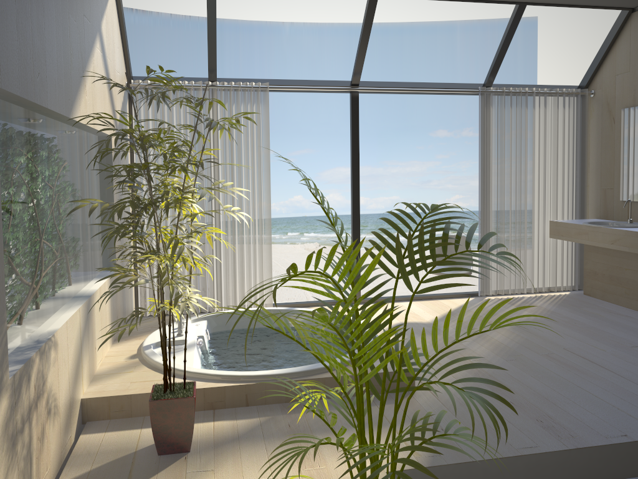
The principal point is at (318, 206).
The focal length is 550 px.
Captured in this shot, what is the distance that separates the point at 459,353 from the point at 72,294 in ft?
8.33

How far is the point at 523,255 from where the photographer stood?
561cm

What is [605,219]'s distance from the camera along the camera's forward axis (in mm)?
5526

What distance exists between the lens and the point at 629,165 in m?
5.16

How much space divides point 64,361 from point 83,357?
0.39m

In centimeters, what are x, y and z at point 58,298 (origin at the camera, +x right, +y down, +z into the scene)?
(-125, 44, 264)

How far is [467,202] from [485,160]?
414 inches

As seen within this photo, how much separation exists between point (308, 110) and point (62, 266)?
43.3ft

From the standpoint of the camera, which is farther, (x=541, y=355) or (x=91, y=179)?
(x=541, y=355)

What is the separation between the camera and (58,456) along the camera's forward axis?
7.91 ft

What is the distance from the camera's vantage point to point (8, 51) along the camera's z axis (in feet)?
6.28

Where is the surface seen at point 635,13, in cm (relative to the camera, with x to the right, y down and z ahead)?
(291, -177, 507)

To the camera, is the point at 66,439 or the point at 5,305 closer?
the point at 5,305

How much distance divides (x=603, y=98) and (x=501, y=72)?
34.2 feet

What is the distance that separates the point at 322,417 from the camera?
1498 millimetres

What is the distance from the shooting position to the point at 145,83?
4.78 meters

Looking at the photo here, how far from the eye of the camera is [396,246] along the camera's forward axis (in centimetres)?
166

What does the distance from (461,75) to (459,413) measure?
45.4 feet

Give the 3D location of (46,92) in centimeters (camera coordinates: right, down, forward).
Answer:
(-117, -49, 236)

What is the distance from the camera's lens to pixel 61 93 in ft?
8.53

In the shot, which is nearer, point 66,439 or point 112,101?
point 66,439

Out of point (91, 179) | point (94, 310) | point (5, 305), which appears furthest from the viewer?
point (91, 179)

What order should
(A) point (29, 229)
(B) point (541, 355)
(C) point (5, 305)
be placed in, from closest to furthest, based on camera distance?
(C) point (5, 305) < (A) point (29, 229) < (B) point (541, 355)
